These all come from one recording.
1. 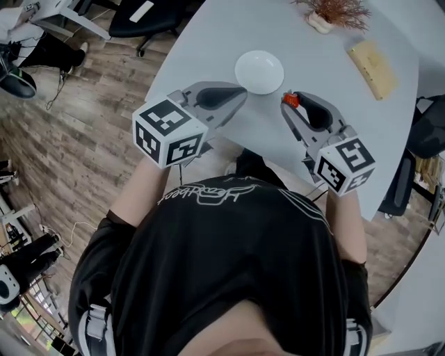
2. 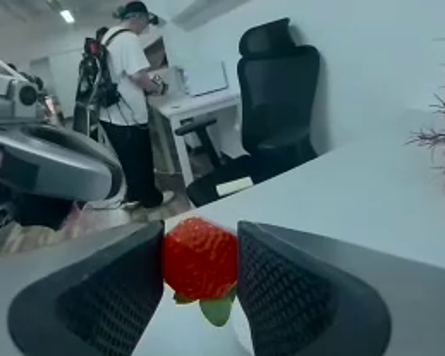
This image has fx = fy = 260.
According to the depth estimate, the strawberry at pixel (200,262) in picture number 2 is 0.11 m from the camera.
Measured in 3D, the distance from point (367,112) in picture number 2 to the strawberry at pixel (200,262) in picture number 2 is 1.05 m.
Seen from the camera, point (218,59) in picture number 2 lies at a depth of 1.89 m.
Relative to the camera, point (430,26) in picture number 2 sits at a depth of 0.58 m.
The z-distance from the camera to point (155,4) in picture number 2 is 2.14 m.
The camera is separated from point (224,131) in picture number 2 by 2.15 m.
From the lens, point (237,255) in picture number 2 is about 0.11 m away.
